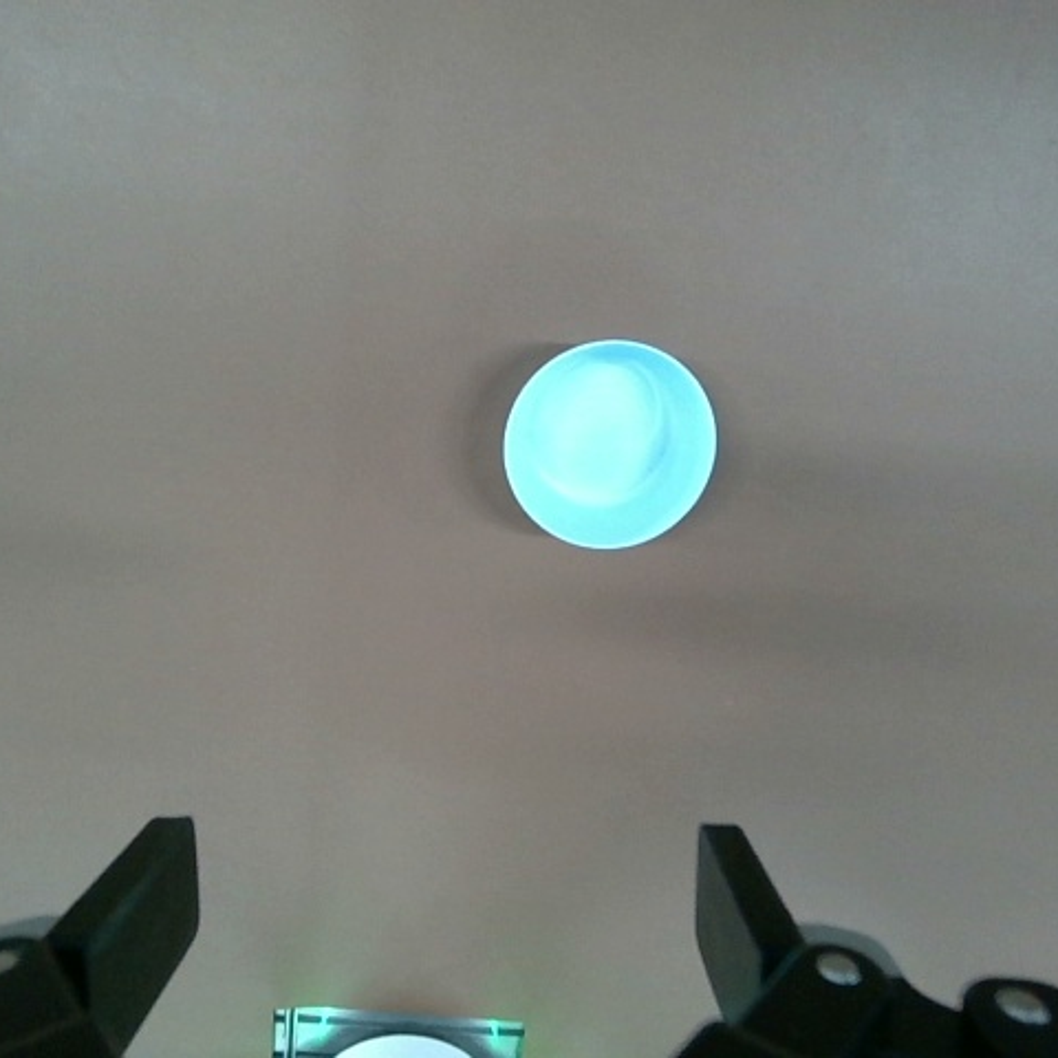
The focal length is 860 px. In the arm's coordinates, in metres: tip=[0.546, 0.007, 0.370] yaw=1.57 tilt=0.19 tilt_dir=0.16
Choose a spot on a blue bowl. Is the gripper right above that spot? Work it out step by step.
Blue bowl: pixel (609, 430)
Going straight down, the gripper lands at: (466, 448)
Error right in the image ≈ 0.086 m
Error up in the image ≈ 0.010 m
Image right, in the arm's axes = (cos(yaw), sin(yaw)) = (cos(1.57), sin(1.57)) = (0.001, 1.000)
Image up, in the arm's axes = (-sin(yaw), cos(yaw)) = (-1.000, 0.001)
Move = error right * image right + error up * image up = 0.086 * (0.001, 1.000) + 0.010 * (-1.000, 0.001) = (-0.010, 0.086) m
Target = tip + move = (0.546, 0.007) + (-0.010, 0.086) = (0.536, 0.093) m
Distance to move = sqrt((-0.010)^2 + 0.086^2) = 0.087 m
Lined up (within 0.02 m)? 0.087 >= 0.02, so no
